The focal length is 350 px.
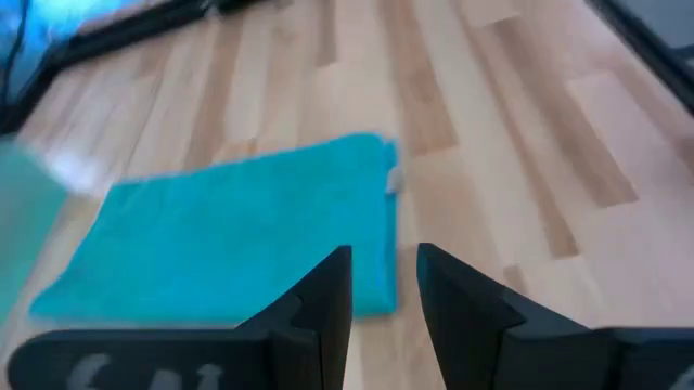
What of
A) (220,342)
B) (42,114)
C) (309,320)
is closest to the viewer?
(220,342)

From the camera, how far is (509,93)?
0.28 m

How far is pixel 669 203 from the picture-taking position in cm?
20.0

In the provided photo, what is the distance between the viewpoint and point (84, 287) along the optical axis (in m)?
0.28

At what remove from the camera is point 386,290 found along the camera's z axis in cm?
20.8

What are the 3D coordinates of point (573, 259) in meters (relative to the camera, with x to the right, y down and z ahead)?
(0.127, 0.035, 0.199)

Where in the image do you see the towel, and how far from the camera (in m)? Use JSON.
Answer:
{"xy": [240, 238], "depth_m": 0.270}

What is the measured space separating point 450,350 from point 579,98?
254 millimetres

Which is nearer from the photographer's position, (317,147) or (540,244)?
(540,244)

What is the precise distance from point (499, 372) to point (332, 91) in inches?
12.62

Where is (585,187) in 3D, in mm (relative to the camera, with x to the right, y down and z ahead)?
(148, -7, 219)

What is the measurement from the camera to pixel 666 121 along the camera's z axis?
226 millimetres

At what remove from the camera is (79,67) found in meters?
0.58

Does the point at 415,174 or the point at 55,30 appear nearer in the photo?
the point at 415,174

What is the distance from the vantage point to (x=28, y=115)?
529mm

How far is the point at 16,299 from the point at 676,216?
19.93 inches

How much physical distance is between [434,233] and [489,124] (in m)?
0.10

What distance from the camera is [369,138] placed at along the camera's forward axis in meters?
0.29
